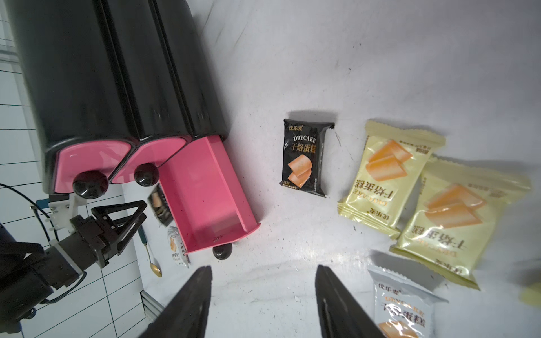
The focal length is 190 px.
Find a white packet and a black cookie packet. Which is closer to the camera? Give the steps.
White packet: pixel (404, 302), depth ~ 17.1 cm
Black cookie packet: pixel (303, 134), depth ~ 19.1 cm
Depths: 17.1 < 19.1
Answer: white packet
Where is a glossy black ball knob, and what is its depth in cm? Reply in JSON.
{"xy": [91, 183], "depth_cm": 20.7}
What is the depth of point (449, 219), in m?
0.135
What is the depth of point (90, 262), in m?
0.280
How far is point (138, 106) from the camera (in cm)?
18.3
